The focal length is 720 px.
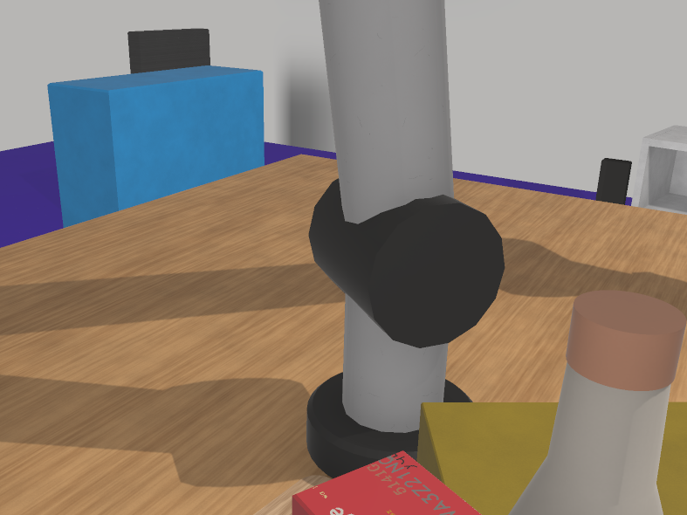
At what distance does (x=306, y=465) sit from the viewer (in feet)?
1.670

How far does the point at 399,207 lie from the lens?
429mm

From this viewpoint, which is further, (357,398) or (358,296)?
(357,398)

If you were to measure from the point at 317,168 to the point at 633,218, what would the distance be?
55.8 cm

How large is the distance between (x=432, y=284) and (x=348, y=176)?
0.083 metres

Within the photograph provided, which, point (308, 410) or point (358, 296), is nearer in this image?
point (358, 296)

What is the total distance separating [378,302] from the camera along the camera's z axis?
42.5cm

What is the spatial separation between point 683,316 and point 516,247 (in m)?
0.766

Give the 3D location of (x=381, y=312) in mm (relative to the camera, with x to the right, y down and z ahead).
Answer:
(22, 33, 428)

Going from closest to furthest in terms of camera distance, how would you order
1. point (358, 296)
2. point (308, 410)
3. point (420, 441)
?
point (420, 441), point (358, 296), point (308, 410)

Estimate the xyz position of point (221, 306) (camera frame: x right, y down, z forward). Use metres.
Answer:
(-0.127, 0.051, 0.756)

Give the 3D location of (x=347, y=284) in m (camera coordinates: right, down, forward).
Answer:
(0.003, 0.017, 0.455)

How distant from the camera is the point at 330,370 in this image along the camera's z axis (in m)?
0.636

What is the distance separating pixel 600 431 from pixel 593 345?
2.6 cm

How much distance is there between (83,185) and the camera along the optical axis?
1445 millimetres

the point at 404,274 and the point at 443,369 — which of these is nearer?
the point at 404,274

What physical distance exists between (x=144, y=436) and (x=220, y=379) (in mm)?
95

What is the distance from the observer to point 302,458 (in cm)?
51.6

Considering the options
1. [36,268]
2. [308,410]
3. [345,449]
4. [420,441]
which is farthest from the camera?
[36,268]

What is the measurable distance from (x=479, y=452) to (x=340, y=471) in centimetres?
14.6

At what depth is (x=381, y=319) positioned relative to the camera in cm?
43.0

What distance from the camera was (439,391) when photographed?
495mm

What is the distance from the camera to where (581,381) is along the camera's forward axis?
0.205 metres
